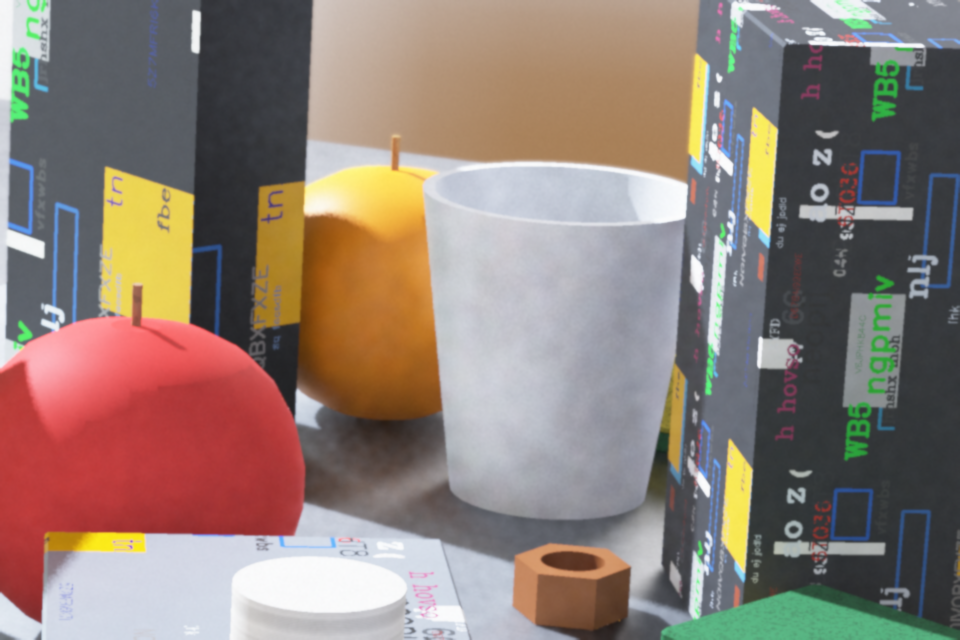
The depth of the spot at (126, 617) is 80.2 cm.
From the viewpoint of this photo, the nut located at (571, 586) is 94.1 cm away.
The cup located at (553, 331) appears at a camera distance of 101.2 cm.
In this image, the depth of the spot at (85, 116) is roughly 107.7 cm.
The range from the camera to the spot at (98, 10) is 106.5 cm.
